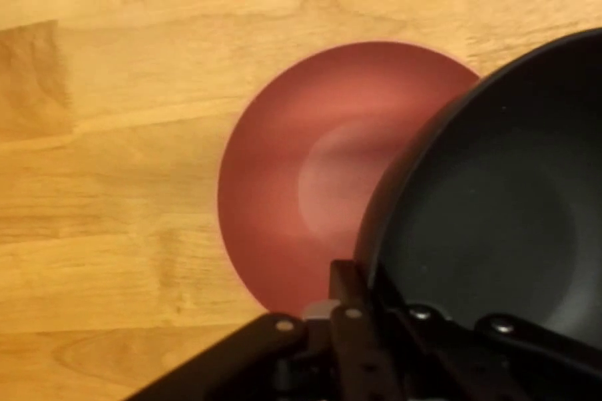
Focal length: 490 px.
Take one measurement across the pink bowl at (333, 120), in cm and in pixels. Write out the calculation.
Real size ≈ 15.3 cm
Opposite edges: (237, 272), (397, 43)
Apparent size = √((397 − 237)² + (272 − 43)²) = 279 px
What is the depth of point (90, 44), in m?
0.339
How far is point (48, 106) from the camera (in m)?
0.357
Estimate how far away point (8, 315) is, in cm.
41.3
